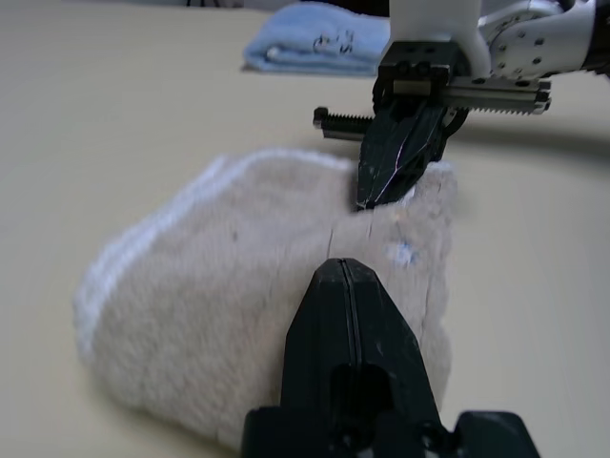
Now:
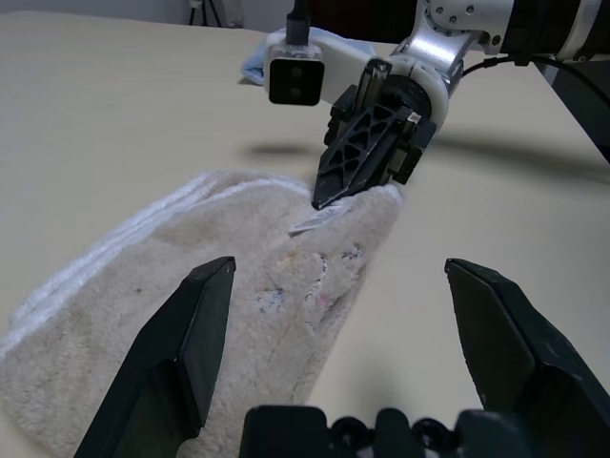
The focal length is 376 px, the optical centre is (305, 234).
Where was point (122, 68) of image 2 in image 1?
[112, 57]
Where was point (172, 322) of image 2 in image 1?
on the gripper
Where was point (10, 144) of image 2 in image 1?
out of view
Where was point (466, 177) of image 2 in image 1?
[517, 180]
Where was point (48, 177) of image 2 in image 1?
[12, 201]
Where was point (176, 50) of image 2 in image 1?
[173, 32]
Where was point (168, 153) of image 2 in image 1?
[155, 161]
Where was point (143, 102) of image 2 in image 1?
[131, 97]
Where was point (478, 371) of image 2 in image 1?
on the gripper
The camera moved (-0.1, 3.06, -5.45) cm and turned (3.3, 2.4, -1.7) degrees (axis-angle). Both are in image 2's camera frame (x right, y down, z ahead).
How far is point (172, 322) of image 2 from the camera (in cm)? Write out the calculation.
Same point in image 1: it moves with the camera, so can't triangulate
Estimated depth ≈ 8.3 cm
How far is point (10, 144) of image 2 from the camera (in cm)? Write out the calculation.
Same point in image 1: out of view, so can't triangulate
Estimated depth ≈ 34.0 cm
